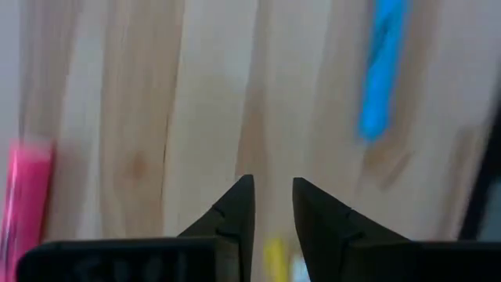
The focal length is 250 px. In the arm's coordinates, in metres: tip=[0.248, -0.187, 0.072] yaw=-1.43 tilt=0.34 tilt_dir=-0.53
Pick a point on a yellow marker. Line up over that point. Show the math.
Yellow marker: pixel (273, 257)
Spot straight below the gripper: (247, 163)
Offset right in the image ≈ 0.021 m
Offset up in the image ≈ -0.072 m
Image right, in the arm's axes = (cos(yaw), sin(yaw)) = (cos(-1.43), sin(-1.43)) = (0.140, -0.990)
Image up, in the arm's axes = (-sin(yaw), cos(yaw)) = (0.990, 0.140)
Move = offset right · image right + offset up · image up = 0.021 · (0.140, -0.990) + (-0.072) · (0.990, 0.140) = (-0.068, -0.031) m
New position = tip + move = (0.248, -0.187) + (-0.068, -0.031) = (0.180, -0.218) m
Distance to move = √((-0.068)² + (-0.031)²) = 0.075 m
Lined up before moving (within 0.02 m)? 0.075 ≥ 0.02, so no
